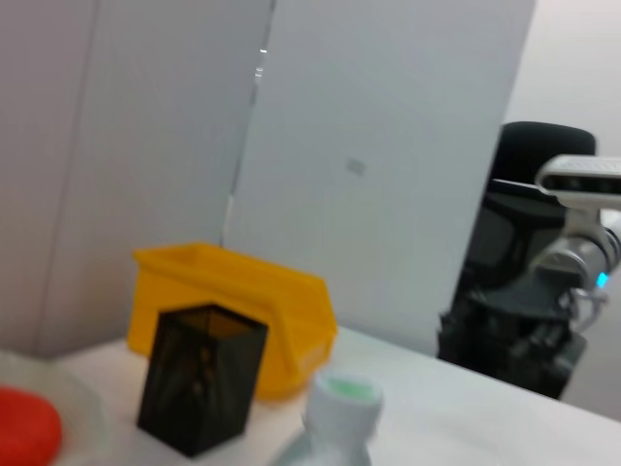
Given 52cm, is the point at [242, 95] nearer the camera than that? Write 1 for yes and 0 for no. 0
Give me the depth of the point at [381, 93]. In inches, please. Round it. It's about 37in away.
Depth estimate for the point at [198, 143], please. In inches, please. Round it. I'd say 33in.
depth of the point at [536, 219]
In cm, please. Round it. Maybe 178cm.
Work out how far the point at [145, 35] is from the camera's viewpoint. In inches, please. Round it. Roughly 27in from the viewpoint.
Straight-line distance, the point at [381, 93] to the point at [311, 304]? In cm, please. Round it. Best guess: 39cm.
